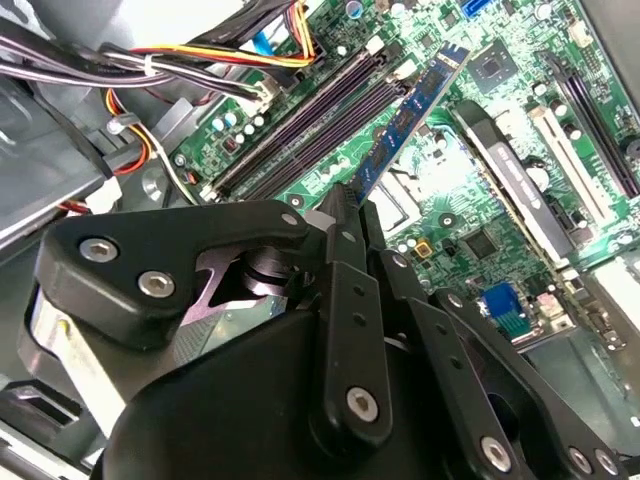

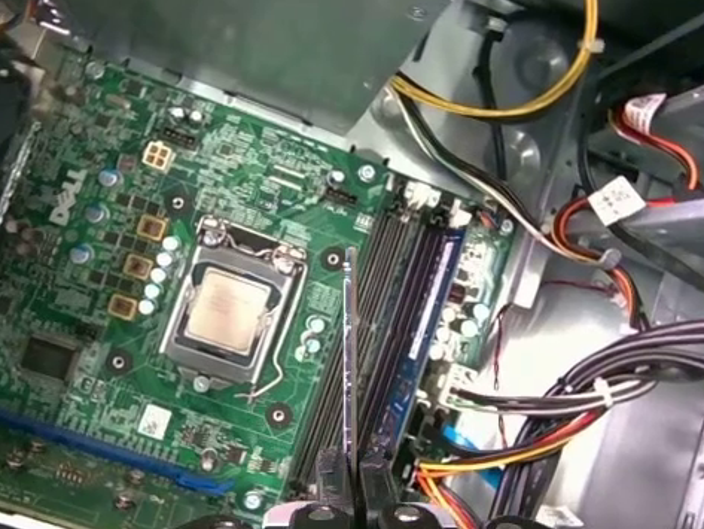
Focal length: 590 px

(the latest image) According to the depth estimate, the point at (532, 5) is 30.1 cm from the camera.
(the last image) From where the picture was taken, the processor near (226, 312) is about 25.9 cm away.
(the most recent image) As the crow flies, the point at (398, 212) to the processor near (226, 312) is 8.9 cm.
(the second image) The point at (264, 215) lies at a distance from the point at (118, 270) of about 6.9 cm.
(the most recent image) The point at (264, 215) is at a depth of 26.8 cm.
